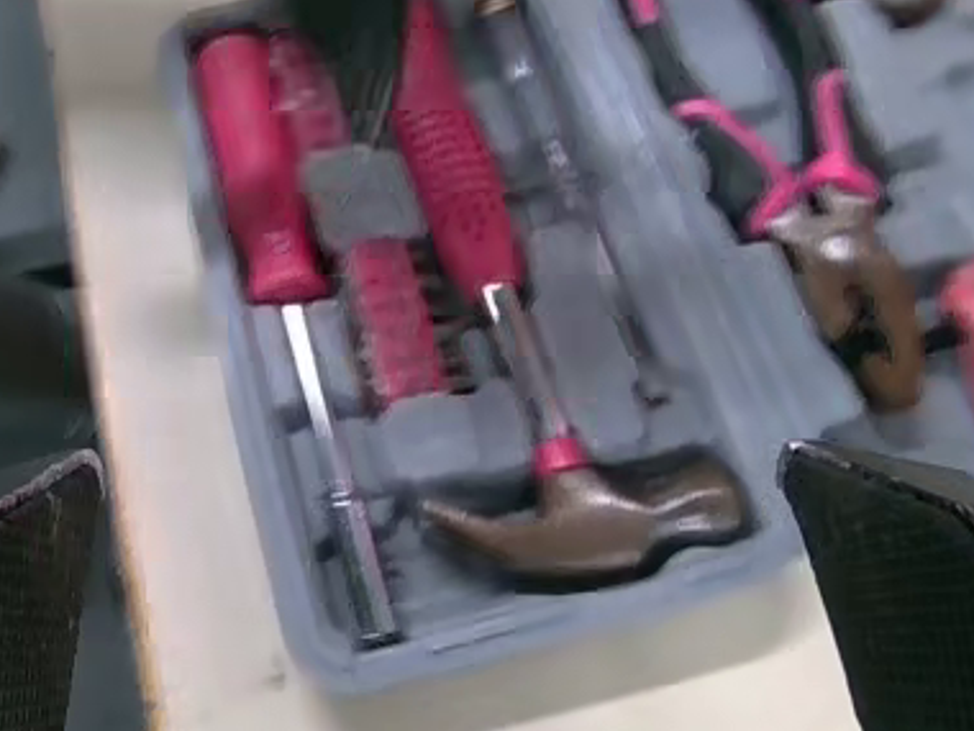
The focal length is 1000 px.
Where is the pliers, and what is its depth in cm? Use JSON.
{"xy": [816, 206], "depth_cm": 26.4}
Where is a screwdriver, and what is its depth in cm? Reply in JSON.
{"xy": [252, 142], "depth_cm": 27.7}
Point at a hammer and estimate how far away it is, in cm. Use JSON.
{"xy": [593, 532], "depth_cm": 23.1}
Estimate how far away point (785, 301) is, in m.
0.253
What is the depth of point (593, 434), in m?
0.243
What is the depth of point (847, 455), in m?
0.095
